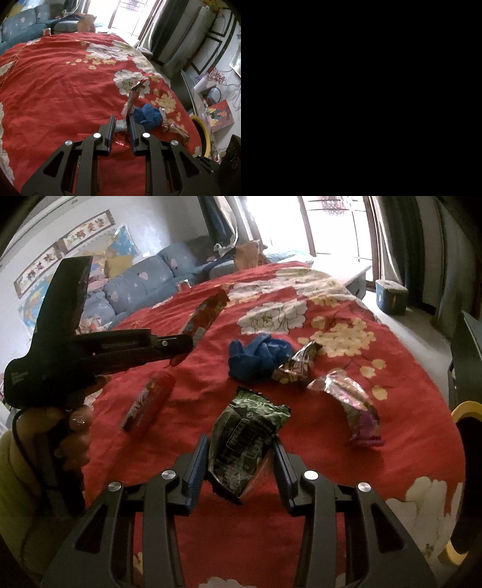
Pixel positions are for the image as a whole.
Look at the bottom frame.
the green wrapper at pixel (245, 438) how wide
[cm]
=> 3.7 cm.
